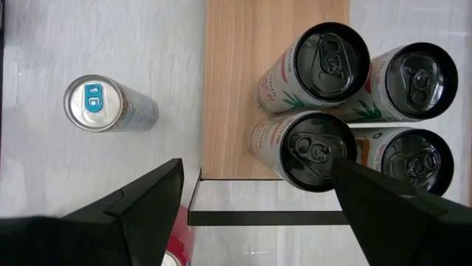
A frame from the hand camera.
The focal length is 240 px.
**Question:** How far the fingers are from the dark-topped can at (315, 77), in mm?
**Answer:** I'd put it at 88 mm.

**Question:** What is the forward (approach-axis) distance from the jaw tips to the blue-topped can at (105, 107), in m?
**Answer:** Still 0.111 m.

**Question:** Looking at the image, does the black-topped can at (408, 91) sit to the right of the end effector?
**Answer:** yes

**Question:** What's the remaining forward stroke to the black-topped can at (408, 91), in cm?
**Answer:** 7.1 cm from the fingertips.

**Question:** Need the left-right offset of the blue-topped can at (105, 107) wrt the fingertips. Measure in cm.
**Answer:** Maybe 12.7 cm left.

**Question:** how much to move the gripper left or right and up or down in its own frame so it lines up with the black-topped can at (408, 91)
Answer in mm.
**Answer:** Move the gripper 112 mm right and 24 mm up.

